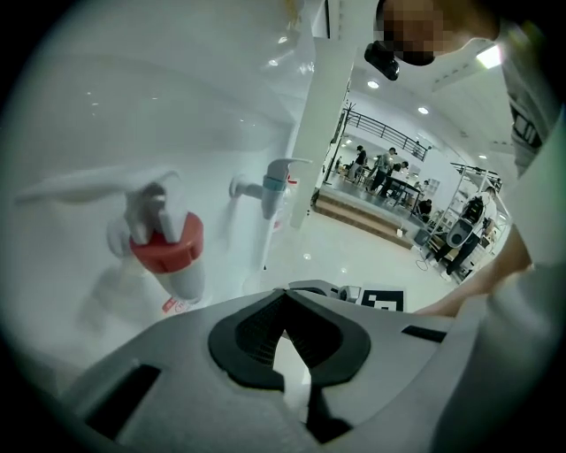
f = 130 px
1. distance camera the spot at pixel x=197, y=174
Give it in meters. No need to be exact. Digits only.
0.08
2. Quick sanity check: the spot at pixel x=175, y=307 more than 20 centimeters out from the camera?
No.
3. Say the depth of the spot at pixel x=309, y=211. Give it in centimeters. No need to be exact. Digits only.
187
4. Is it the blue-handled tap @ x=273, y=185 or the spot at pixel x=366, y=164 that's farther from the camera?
spot at pixel x=366, y=164
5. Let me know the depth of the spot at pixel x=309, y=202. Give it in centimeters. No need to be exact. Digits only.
122
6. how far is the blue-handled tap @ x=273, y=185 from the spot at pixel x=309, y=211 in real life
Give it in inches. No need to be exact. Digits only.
71
